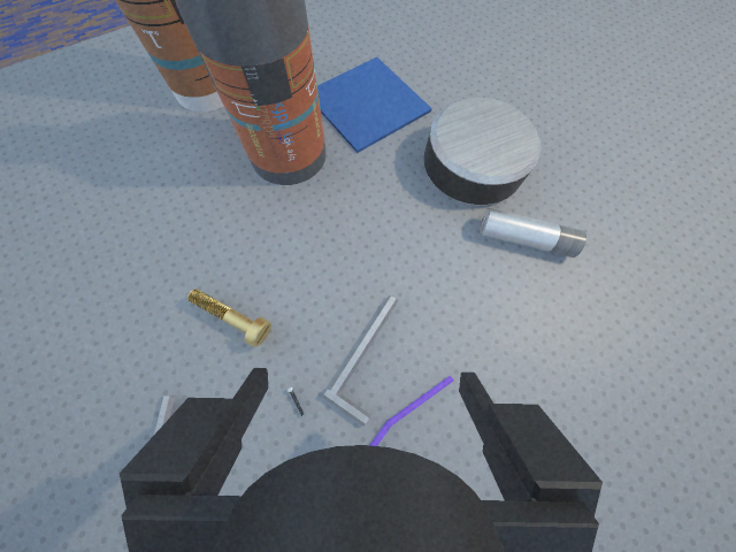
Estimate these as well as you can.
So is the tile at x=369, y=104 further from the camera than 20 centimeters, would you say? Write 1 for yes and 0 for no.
1
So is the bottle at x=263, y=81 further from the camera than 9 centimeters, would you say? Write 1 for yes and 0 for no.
1
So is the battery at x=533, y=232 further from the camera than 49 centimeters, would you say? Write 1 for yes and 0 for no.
0
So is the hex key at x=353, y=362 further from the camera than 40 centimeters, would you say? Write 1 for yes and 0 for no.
0
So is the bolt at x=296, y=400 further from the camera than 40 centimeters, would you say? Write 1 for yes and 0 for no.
0
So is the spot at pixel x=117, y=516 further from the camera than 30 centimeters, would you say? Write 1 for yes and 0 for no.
0
